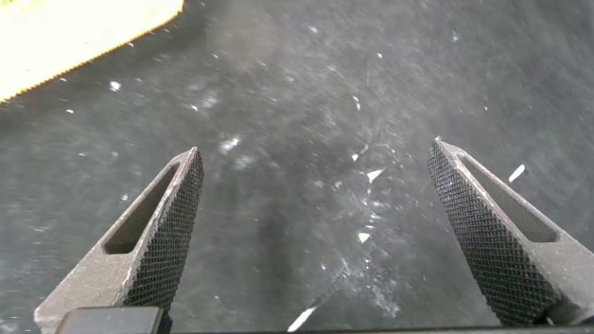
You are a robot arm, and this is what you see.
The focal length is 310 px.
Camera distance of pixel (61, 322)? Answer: Its depth is about 5.8 cm.
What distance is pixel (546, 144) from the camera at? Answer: About 27.3 cm.
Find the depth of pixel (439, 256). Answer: Roughly 21.8 cm.
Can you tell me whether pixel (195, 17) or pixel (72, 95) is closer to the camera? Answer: Pixel (72, 95) is nearer.
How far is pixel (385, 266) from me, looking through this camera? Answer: Close to 20.7 cm.
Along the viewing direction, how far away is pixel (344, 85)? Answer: 24.8 cm from the camera.
